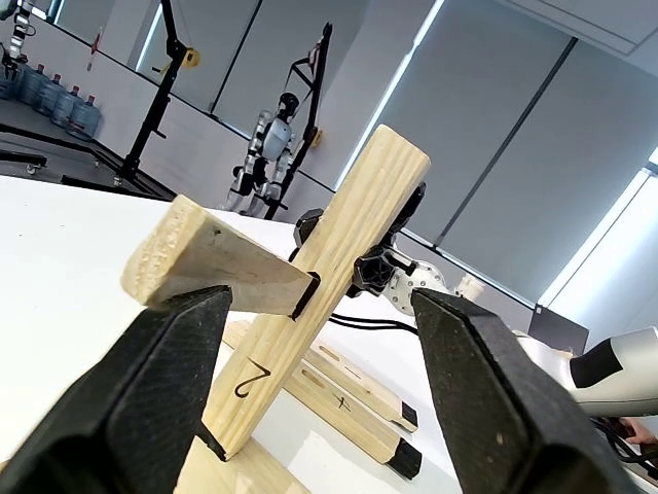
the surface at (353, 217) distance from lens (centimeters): 19.9
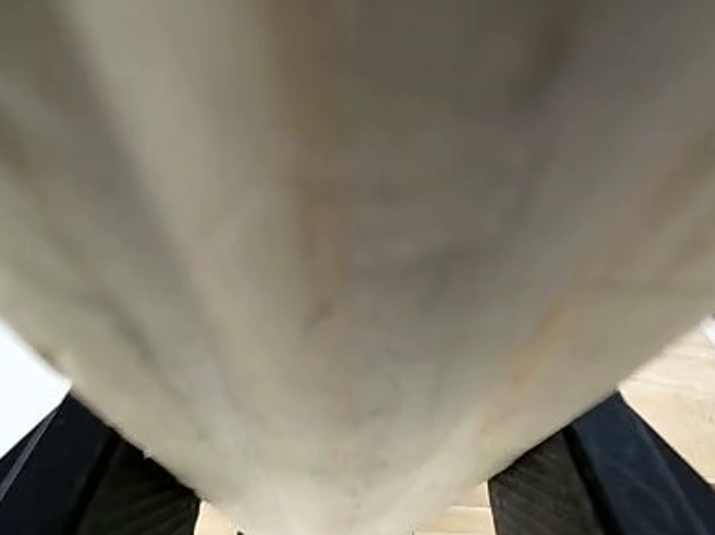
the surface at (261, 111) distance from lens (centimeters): 3.4
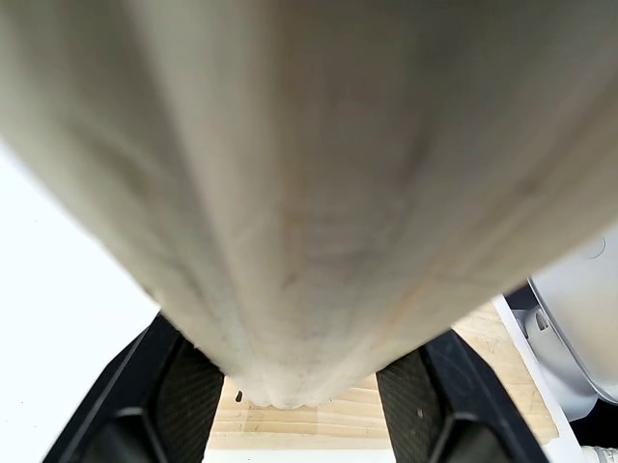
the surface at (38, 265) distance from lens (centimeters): 19.3
